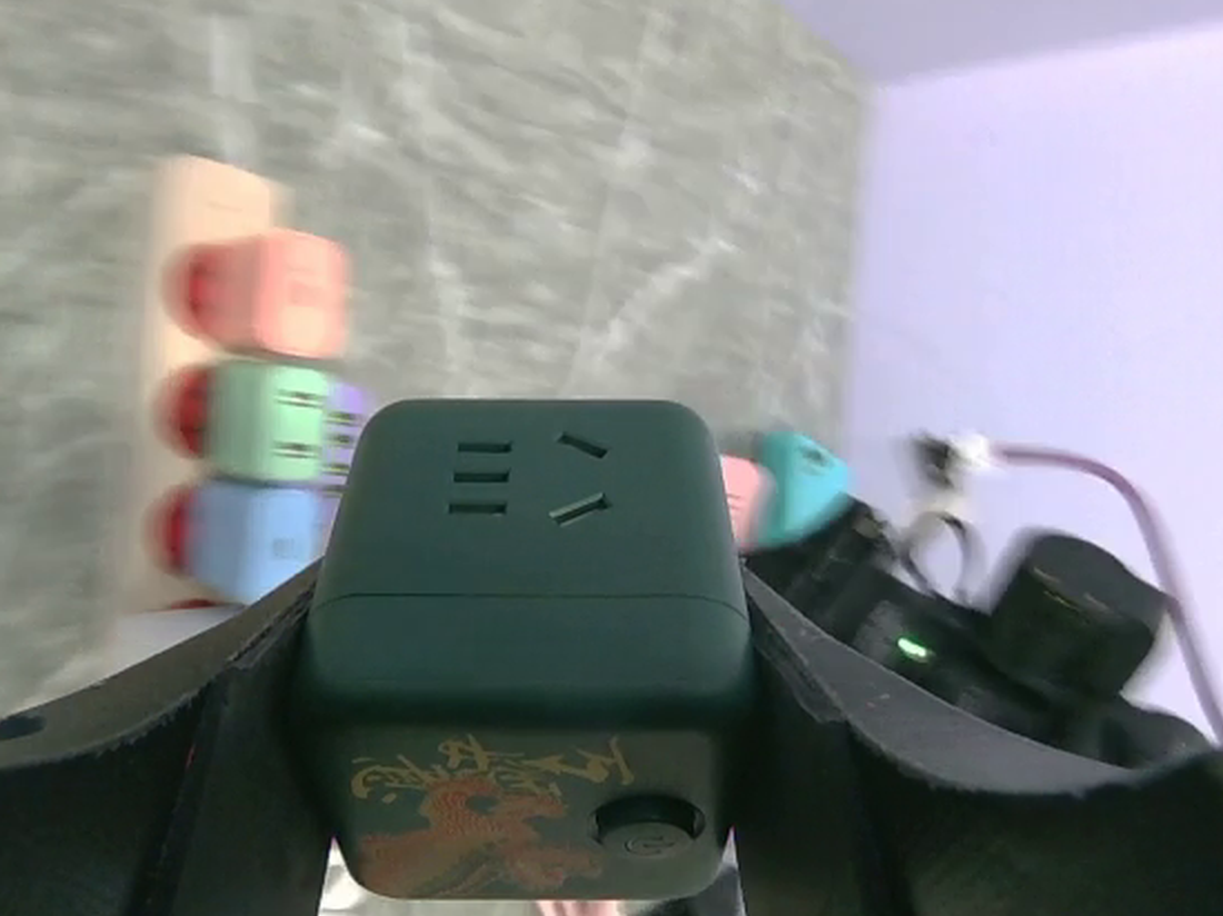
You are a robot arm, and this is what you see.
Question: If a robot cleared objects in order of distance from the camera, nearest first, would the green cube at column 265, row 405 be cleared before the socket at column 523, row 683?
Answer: no

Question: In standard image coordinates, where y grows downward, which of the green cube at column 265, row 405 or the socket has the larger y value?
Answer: the socket

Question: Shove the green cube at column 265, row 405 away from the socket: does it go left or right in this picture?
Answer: left

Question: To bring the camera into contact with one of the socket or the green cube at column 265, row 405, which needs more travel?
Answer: the green cube

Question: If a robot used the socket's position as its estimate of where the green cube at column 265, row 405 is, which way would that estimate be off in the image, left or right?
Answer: right

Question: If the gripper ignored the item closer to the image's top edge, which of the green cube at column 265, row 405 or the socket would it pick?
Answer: the socket

